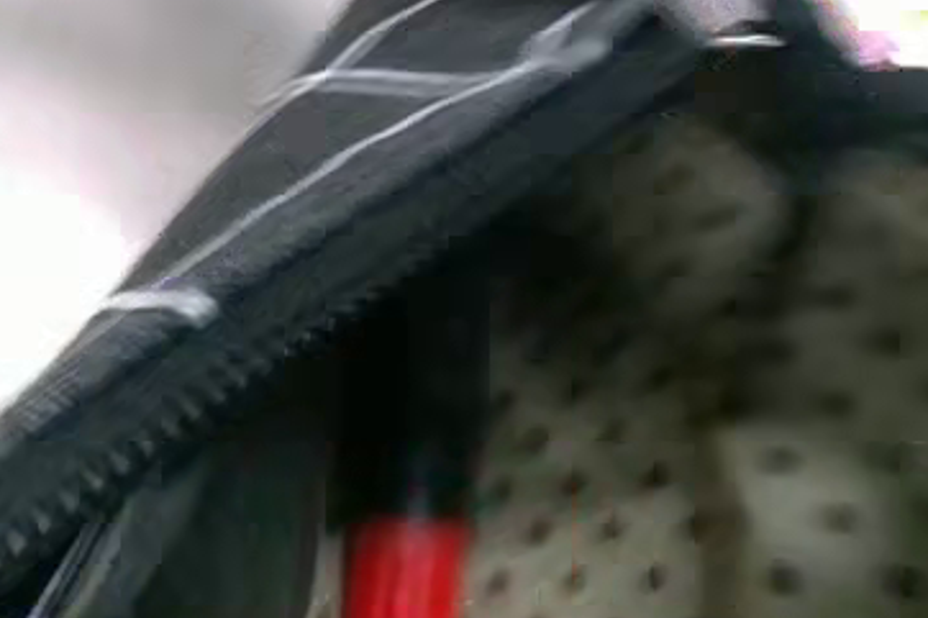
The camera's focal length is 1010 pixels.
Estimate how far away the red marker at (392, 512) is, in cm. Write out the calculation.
Actual span ≈ 1.2 cm
Edges: (345, 508), (467, 519)
Apparent span = √((467 - 345)² + (519 - 508)²) = 122 px
Distance from the camera = focal length · actual span / apparent span = 1010 · 1.2 / 122 = 9.9 cm
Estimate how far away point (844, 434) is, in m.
0.093
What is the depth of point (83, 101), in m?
0.160
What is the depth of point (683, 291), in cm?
10.4
